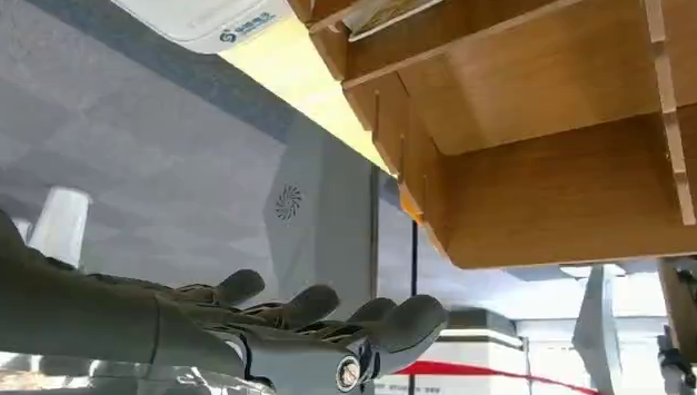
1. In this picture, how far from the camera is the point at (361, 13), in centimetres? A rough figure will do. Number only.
19
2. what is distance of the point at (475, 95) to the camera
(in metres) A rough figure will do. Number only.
0.23
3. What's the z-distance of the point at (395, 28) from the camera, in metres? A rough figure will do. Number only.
0.18
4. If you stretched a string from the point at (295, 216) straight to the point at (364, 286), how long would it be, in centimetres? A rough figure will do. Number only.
25
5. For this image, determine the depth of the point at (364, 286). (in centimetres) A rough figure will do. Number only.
122
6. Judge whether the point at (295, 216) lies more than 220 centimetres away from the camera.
no
